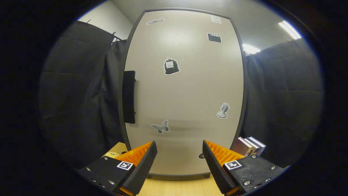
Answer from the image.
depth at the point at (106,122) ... 38.9 inches
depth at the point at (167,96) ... 9.6 inches
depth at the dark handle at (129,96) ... 8.3 inches
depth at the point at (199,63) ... 9.1 inches
